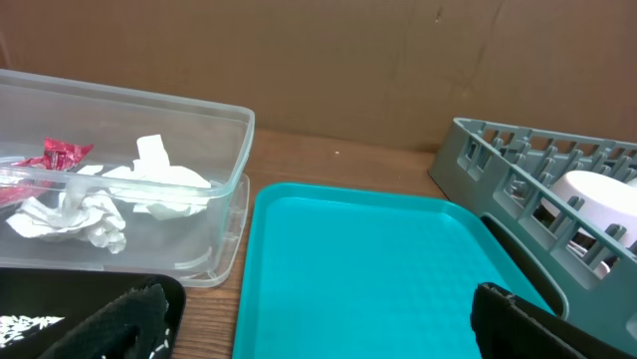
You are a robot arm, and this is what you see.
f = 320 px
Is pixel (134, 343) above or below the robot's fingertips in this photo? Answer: below
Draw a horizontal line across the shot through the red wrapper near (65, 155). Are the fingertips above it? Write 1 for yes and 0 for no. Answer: 0
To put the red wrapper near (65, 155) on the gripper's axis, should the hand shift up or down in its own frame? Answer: down
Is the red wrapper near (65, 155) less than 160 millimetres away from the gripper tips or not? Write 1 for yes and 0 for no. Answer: 0
